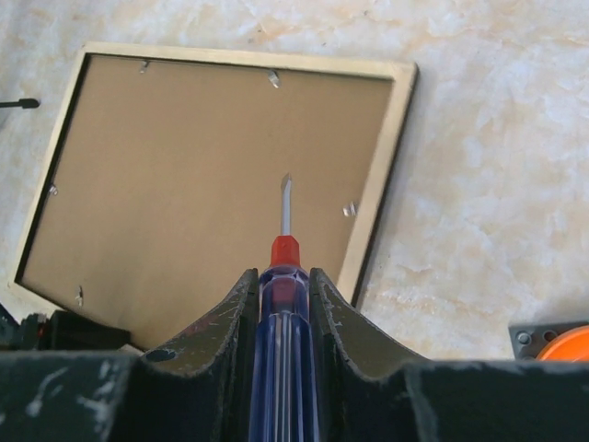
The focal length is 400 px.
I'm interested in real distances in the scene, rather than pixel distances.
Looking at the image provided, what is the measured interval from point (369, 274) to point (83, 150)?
1.313 feet

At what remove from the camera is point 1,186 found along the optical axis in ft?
1.882

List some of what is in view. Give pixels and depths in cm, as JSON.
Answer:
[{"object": "screwdriver", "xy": [282, 241], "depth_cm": 16.5}]

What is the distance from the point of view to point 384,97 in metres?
0.345

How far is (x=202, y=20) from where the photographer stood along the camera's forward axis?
46.1cm

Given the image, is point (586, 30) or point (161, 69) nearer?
point (586, 30)

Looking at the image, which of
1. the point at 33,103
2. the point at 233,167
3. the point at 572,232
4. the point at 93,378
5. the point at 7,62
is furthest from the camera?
the point at 7,62

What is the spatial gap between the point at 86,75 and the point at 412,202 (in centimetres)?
46.3

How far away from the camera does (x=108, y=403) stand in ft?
0.104

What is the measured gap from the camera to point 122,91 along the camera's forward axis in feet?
1.620

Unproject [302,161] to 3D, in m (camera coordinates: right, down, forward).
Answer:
(0.007, -0.055, 0.369)

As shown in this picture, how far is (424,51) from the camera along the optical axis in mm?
347

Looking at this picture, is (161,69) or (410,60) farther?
(161,69)

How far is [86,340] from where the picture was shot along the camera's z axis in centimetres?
37.5

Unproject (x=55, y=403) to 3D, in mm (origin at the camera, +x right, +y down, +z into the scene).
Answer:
(-19, 15, 32)

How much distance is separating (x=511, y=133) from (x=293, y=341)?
0.273 metres

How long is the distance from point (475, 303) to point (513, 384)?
0.297 metres

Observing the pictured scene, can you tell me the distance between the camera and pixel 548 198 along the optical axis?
29.1 cm
